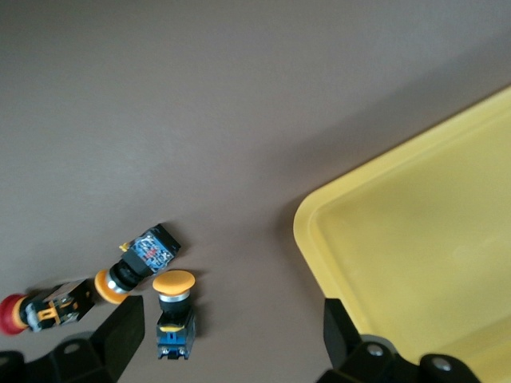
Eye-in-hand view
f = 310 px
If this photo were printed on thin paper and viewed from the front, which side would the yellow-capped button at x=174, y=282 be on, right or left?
Left.
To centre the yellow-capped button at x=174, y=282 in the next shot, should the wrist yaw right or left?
Left.
